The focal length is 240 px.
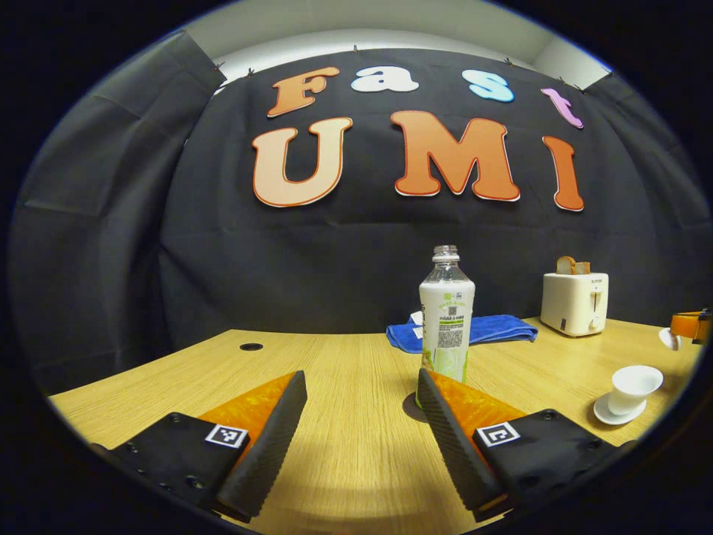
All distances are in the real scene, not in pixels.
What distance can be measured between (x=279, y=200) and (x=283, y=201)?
1.2 cm

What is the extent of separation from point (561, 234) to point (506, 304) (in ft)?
1.133

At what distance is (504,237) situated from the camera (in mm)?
588

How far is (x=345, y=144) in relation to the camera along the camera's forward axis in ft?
1.956

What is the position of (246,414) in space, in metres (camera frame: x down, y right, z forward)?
(0.084, -0.056, 0.088)

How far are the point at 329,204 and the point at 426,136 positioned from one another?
0.365 meters

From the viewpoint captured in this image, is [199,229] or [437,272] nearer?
[437,272]

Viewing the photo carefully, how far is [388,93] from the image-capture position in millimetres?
581

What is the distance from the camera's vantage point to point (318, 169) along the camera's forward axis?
1.998 ft

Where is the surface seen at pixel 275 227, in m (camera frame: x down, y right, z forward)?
(-0.130, -0.229, 0.632)

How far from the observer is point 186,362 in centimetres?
35.7

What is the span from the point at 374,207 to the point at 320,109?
0.436m

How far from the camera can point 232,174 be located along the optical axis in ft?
2.083

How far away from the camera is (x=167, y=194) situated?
59.2cm

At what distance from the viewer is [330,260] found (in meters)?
0.632

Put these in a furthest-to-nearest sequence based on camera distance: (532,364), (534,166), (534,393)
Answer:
1. (534,166)
2. (532,364)
3. (534,393)

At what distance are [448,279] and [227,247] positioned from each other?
25.08 inches

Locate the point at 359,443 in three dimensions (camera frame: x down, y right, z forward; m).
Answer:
(0.212, 0.002, 0.187)

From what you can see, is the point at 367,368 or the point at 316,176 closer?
the point at 367,368

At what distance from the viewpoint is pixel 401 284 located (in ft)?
2.069

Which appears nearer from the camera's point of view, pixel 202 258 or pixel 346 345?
pixel 346 345

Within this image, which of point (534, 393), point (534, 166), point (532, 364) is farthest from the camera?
point (534, 166)

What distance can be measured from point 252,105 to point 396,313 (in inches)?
39.10
